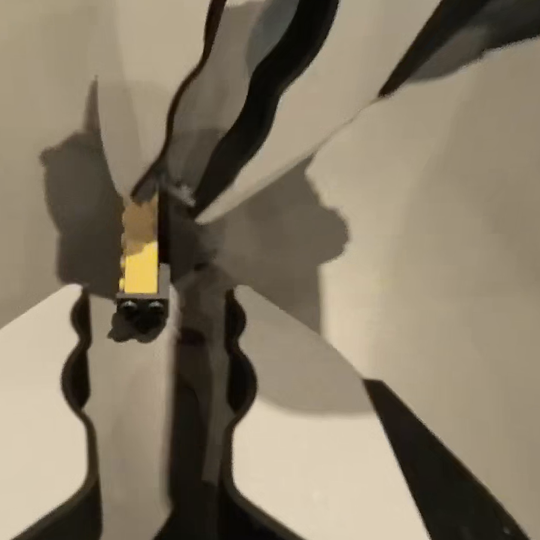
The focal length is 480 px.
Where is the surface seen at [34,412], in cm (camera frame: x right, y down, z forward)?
(-4.1, 2.5, 7.5)

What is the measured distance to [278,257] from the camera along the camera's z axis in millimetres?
177

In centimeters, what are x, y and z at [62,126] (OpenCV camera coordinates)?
(-8.3, -5.6, 18.4)

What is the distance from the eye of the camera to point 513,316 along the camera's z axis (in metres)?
0.185

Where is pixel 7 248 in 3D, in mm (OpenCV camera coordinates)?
(-93, -8, 156)

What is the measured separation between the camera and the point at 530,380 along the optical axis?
0.174m

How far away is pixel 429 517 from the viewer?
7.2 centimetres

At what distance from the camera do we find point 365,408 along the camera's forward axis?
0.299 feet

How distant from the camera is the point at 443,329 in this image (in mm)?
177

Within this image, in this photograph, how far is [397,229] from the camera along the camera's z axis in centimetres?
19.2

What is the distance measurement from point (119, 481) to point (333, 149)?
0.146 meters

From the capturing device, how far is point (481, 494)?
0.078 meters

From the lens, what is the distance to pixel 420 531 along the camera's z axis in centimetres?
7.0
